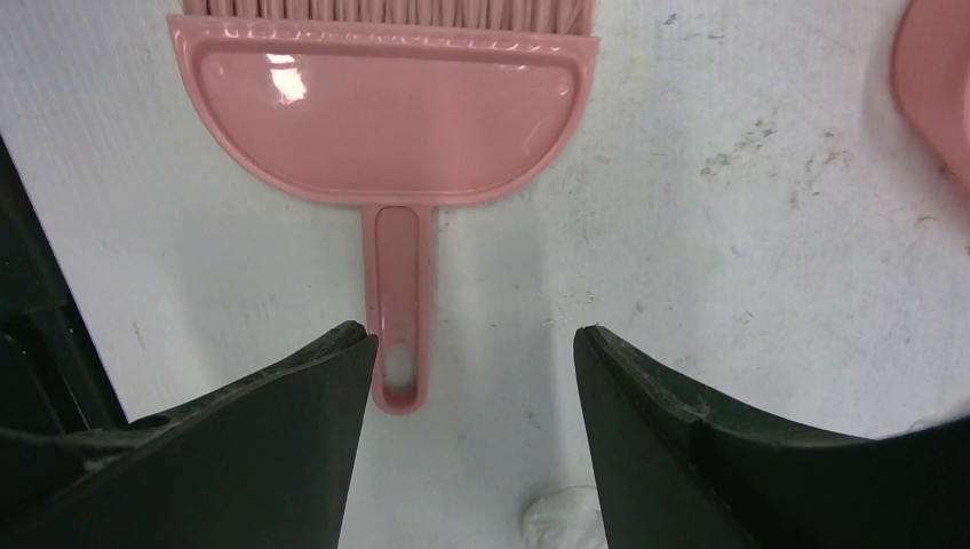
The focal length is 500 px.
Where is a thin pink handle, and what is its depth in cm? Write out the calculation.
Position in the image: (395, 223)
Opposite edges: (367, 310), (431, 310)
Span in the image = 431 − 367 = 64 px
Physical span ≈ 2.3 cm
Distance = focal length × physical span / span in the image = 500 × 2.3 / 64 = 18.0 cm
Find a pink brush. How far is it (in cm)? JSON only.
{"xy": [395, 113], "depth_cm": 15.6}
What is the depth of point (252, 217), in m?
0.162
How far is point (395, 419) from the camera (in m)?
0.195
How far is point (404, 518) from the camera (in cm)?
21.2
